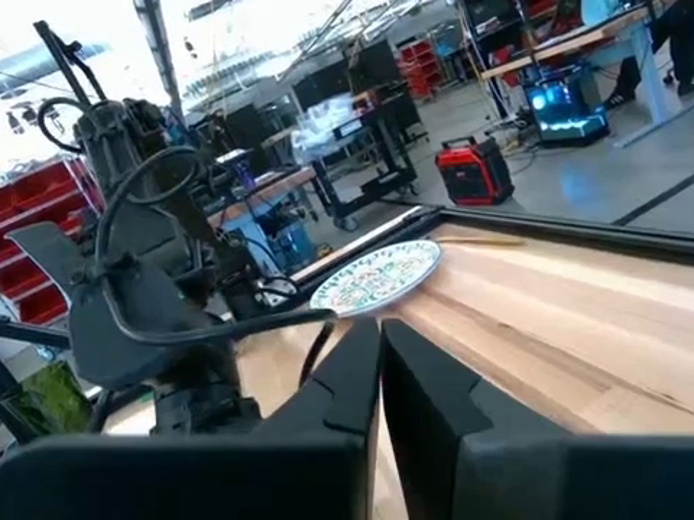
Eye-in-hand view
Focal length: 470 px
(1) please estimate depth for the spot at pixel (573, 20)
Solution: About 317.8 centimeters.
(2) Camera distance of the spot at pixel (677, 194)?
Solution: About 211.0 centimeters.
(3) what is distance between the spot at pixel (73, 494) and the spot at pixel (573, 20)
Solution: About 386.7 centimeters.
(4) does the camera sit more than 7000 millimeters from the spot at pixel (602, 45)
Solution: No.
